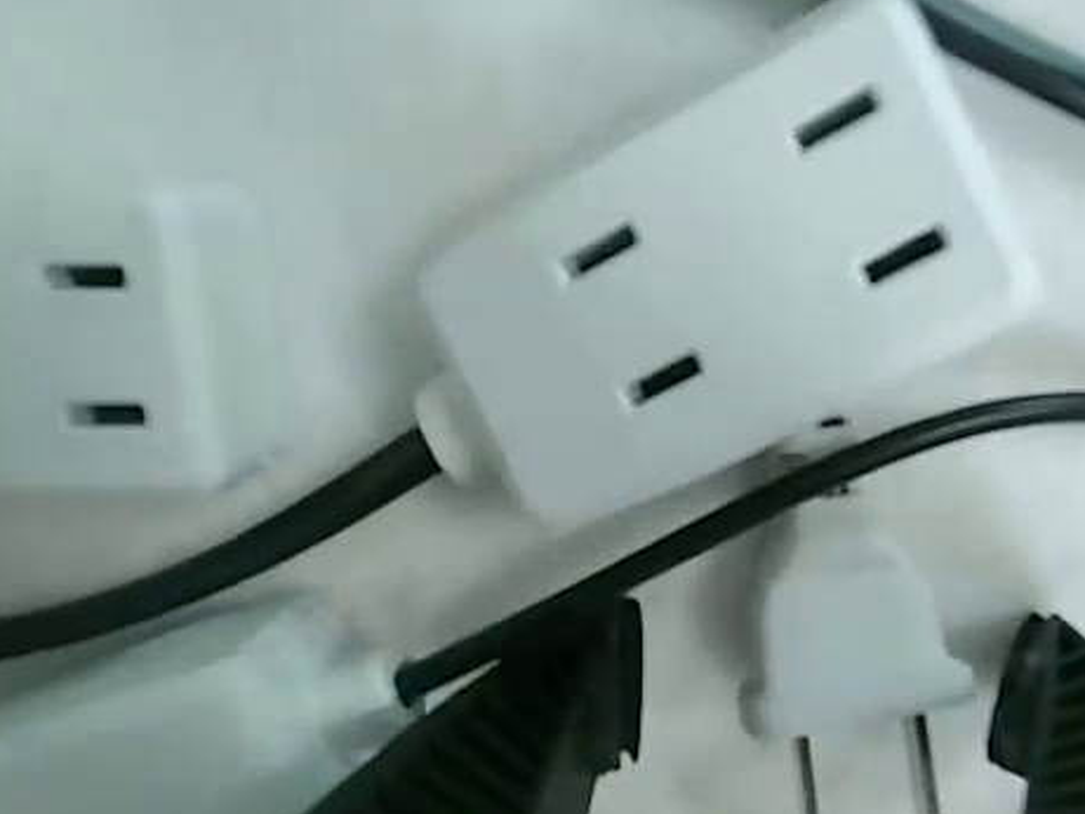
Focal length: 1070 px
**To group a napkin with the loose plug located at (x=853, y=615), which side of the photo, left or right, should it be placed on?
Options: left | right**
right

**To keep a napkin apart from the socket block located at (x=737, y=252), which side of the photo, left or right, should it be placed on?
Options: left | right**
left

